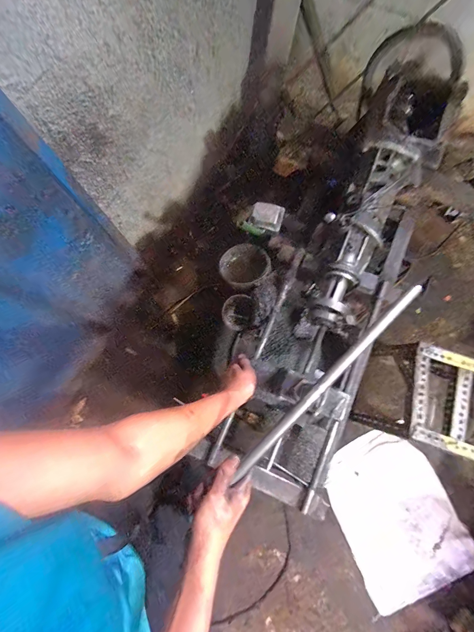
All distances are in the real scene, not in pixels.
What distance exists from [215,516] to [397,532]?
1197mm

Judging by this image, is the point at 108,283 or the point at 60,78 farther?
the point at 108,283

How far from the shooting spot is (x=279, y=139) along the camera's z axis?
5.049ft

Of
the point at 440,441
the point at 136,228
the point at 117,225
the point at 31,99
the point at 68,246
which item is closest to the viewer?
the point at 31,99

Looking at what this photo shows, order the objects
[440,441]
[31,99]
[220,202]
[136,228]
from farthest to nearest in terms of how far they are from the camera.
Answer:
[220,202]
[136,228]
[440,441]
[31,99]

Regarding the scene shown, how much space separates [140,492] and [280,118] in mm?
1726

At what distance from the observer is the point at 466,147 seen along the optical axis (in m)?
1.468

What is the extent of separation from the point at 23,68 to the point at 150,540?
1031 mm

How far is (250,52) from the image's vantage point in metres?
1.261

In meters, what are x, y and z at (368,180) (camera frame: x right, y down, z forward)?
(0.292, -0.301, 0.659)

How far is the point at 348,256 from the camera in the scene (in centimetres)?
64.5

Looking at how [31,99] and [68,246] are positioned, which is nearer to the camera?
[31,99]

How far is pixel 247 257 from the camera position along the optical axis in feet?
2.553

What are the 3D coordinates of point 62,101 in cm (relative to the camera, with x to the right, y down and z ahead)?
(-42.3, -51.9, 72.2)

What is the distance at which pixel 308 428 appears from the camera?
0.678 metres

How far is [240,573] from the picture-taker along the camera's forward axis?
117.4 centimetres

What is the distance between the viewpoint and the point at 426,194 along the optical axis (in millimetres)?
1448

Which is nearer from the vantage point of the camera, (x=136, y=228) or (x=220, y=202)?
(x=136, y=228)

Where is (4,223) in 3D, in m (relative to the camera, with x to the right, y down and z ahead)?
(-0.568, -0.227, 0.727)

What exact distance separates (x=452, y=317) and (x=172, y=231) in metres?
1.389

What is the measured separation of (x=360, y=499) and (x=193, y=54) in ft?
5.783

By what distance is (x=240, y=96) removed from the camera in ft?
4.483

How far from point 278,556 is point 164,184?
5.177 ft
